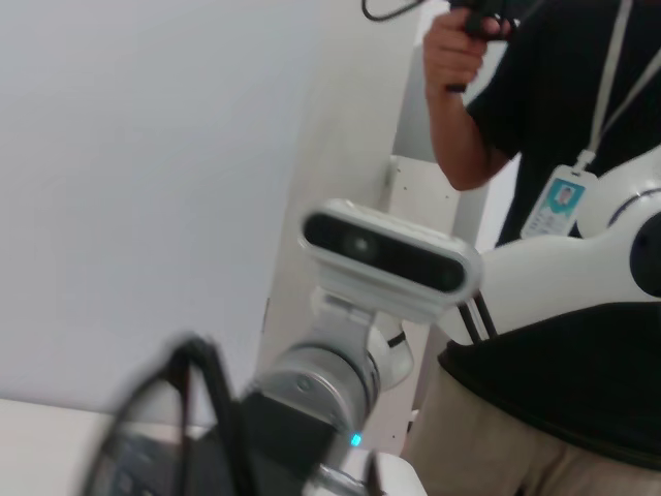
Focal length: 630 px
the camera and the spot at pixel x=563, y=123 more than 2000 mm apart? No
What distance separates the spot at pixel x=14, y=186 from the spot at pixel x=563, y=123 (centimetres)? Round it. 61 cm
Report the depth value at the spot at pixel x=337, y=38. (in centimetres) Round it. 133 cm
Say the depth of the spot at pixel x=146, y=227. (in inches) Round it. 27 in
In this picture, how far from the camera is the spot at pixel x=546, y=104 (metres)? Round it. 0.77 m
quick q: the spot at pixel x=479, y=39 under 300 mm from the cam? No
